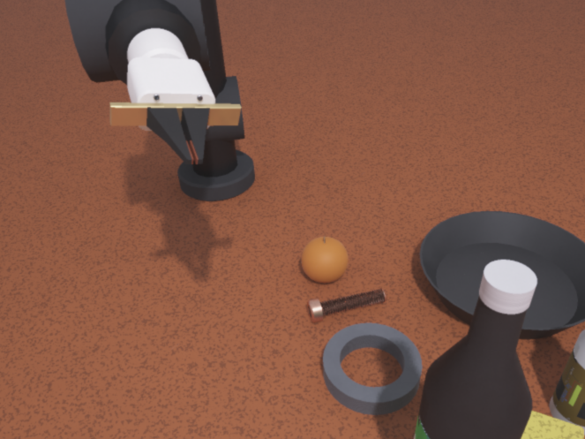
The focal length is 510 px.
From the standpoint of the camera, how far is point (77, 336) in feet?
2.248

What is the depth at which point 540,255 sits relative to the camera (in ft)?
2.505

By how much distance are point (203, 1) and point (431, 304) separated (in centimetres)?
54.4

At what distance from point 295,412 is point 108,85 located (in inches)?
44.95

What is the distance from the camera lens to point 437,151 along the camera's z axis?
103.4cm

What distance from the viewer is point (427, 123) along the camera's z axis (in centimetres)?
113.6

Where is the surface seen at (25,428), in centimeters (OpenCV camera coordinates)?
(-30.5, 23.8, 57.6)

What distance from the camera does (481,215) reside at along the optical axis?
789mm

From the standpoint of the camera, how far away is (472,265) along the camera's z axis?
0.754 metres

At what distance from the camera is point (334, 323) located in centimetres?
68.1

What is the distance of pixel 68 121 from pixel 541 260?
3.501ft

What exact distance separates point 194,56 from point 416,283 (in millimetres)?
440

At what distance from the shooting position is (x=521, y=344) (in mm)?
639

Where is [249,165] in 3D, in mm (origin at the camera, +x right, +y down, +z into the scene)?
(-80, -100, 957)

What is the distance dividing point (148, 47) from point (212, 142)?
0.456 meters

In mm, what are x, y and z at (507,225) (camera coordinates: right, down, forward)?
(329, 10, 785)

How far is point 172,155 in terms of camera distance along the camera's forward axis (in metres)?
1.075
